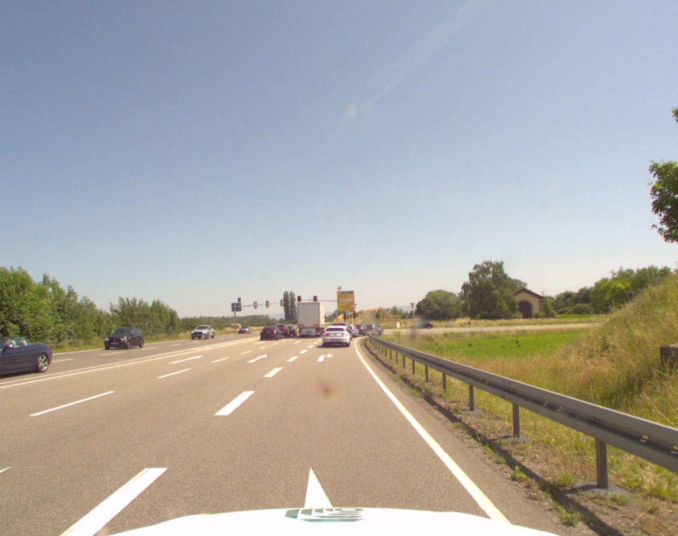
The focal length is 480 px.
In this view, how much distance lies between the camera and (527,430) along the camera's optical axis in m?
6.57

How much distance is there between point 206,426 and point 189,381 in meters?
6.26

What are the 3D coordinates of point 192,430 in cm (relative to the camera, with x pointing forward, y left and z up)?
(681, 222, -238)

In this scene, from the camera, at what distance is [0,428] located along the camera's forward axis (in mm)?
6965

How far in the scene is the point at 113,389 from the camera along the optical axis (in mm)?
11389

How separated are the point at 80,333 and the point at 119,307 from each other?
42.9 feet

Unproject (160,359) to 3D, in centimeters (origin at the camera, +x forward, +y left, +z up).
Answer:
(2177, 849, -428)

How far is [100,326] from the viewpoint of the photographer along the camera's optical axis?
141 ft

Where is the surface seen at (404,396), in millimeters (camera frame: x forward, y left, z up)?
(9805, -1315, -2659)

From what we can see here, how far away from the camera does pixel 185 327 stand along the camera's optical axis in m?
70.7

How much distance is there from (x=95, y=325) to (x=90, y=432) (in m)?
40.8

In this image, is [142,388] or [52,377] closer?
[142,388]

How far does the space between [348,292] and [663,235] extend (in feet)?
213

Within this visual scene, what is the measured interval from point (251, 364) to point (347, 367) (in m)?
4.21

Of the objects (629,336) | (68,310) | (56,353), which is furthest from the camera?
(68,310)

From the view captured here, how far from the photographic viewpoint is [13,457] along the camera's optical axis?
5.41 m

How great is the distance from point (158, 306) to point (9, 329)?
29702 mm

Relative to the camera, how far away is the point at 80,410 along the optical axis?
8.47 metres

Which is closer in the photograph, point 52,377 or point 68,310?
point 52,377

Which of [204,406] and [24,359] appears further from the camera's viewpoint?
[24,359]

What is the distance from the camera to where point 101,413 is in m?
8.29

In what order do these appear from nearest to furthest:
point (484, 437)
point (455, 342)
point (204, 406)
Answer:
point (484, 437)
point (204, 406)
point (455, 342)

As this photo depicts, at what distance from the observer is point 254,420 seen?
24.6 ft
